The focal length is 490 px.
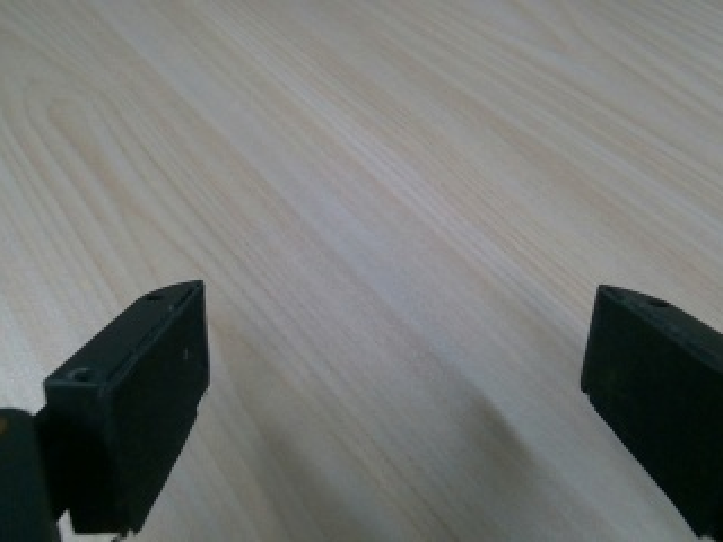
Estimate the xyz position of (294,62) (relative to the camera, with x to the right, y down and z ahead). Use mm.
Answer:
(-25, -78, 183)

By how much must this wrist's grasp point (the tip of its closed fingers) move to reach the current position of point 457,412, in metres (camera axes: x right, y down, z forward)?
(0.018, 0.029, 0.011)

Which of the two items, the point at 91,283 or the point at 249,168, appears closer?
the point at 91,283

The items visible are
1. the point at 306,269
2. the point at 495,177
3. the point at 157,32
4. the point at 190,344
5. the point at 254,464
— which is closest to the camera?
the point at 190,344

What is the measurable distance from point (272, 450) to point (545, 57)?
176 mm

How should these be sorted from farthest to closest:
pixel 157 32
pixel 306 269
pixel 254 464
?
1. pixel 157 32
2. pixel 306 269
3. pixel 254 464

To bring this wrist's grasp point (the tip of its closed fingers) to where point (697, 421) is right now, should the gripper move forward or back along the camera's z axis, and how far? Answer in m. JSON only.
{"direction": "back", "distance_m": 0.044}

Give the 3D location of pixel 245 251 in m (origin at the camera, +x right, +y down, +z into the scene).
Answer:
(-0.034, -0.006, 0.142)

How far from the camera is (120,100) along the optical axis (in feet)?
0.550

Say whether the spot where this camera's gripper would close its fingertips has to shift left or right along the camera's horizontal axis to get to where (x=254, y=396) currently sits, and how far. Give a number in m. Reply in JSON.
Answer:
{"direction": "left", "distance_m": 0.032}

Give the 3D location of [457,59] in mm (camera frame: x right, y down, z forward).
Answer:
(37, -82, 191)

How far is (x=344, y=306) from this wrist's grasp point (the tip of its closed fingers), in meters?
0.026

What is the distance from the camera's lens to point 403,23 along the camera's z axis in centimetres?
19.9

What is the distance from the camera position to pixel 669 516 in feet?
0.377

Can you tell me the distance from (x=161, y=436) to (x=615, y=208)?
14.8cm

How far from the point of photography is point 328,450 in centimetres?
11.7

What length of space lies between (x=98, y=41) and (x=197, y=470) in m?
0.162

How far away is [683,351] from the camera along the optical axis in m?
0.070

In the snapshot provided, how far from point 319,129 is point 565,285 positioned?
0.093 metres

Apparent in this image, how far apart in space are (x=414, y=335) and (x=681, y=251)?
0.089 meters

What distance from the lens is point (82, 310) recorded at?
0.130m

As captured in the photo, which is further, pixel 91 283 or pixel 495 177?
pixel 495 177

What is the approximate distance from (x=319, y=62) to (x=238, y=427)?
13.5 centimetres

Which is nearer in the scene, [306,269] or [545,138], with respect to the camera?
[306,269]

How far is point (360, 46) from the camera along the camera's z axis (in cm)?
19.0

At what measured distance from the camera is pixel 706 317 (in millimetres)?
141

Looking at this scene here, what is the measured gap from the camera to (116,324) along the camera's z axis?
0.241 feet
